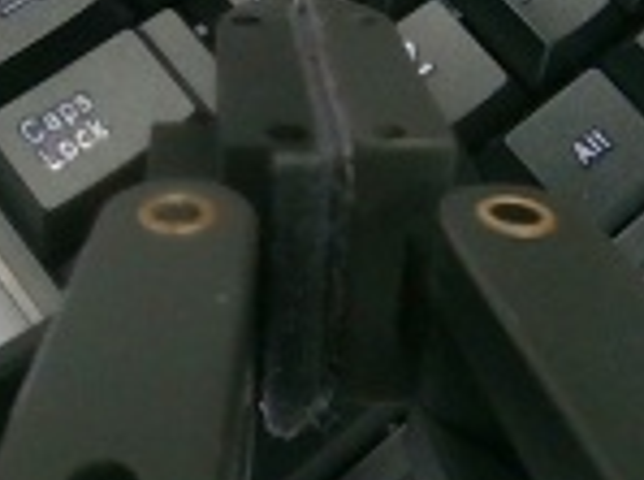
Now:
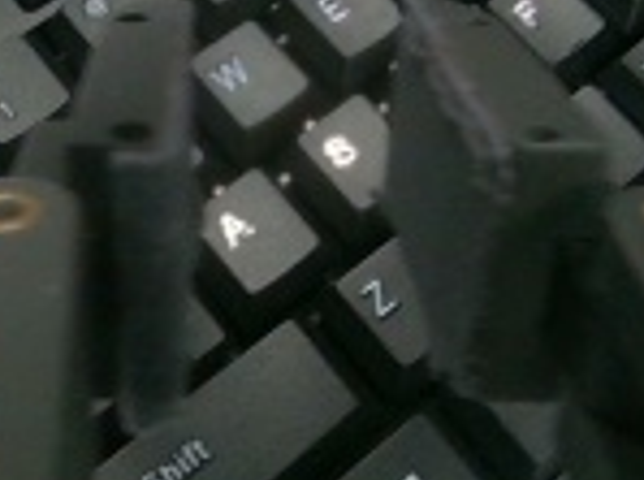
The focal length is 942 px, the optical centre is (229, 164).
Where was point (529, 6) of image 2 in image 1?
out of view
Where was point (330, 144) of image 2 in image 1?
out of view
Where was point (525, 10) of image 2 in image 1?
out of view
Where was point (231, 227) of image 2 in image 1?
out of view
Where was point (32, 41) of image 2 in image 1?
out of view
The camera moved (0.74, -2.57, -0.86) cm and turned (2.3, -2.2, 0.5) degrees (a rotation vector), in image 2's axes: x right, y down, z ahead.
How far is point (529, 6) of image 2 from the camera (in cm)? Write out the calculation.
In image 1: out of view, so can't triangulate
Estimated depth ≈ 14.2 cm
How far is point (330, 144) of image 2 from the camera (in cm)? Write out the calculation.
In image 1: out of view, so can't triangulate
Estimated depth ≈ 13.2 cm
